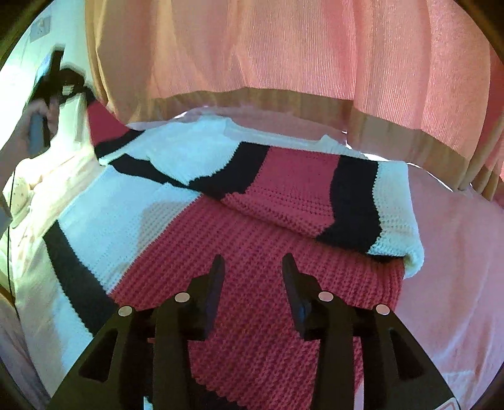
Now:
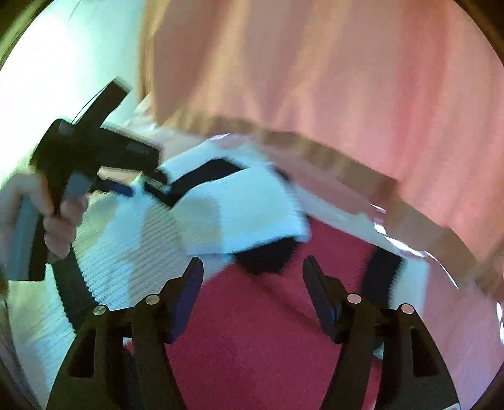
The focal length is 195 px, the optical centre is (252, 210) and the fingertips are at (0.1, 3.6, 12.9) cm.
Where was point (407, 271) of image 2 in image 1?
[387, 172]
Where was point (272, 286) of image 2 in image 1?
[237, 204]
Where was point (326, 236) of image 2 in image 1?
[287, 157]
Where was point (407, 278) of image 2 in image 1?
[389, 178]
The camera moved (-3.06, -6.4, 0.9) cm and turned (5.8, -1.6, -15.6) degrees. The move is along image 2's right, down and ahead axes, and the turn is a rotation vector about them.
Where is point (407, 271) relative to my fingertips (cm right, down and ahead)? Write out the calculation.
In image 1: (387, 172)
Lens distortion: too large to triangulate
Estimated depth ≈ 20.6 cm
Right of the camera ≈ 22.6 cm
Down from the camera ≈ 9.0 cm
From the fingertips = (right, down, depth) − fingertips = (22.6, 9.0, 20.6) − (0.1, 3.6, 12.9) = (22.5, 5.4, 7.7) cm
Between the fingers? no
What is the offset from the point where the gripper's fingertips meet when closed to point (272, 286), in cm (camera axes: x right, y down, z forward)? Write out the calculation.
In image 1: (237, 204)
Lens distortion: small
With the camera's turn undone = (237, 204) rotated by (-5.8, 1.6, 15.6) degrees = (242, 220)
Disparity in y = 220 − 286 = -66 px
Pixels from centre = 220 − 210 = 10 px
Depth = (focal length × move down − pixels from centre × move ahead) / disparity = (195 × (-6.4) − 10 × 0.9) / (-66) = (-1248 − 9) / (-66) = -1257 / (-66) = 19.0 cm
Right of the camera ≈ 2.1 cm
Down from the camera ≈ 7.9 cm
From the fingertips = (right, down, depth) − fingertips = (2.1, 7.9, 19.0) − (0.1, 3.6, 12.9) = (2.0, 4.3, 6.1) cm
Between the fingers? no
